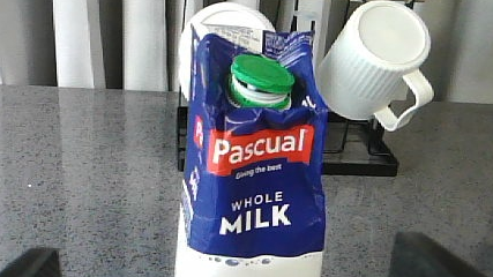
**Does the width of the cup seen at (380, 50) exceed 16 cm?**
No.

